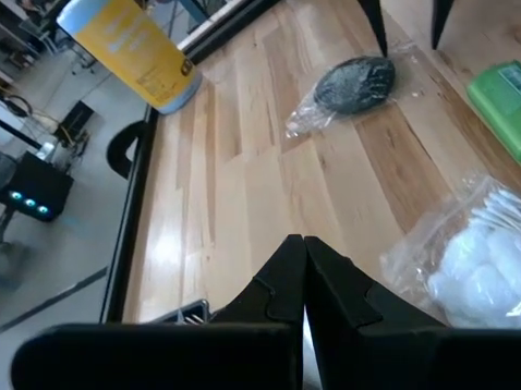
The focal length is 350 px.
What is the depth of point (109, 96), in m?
4.437
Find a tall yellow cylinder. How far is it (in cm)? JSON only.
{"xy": [129, 47], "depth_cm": 54.2}
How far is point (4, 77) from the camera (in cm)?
481.9
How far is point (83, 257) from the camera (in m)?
2.583
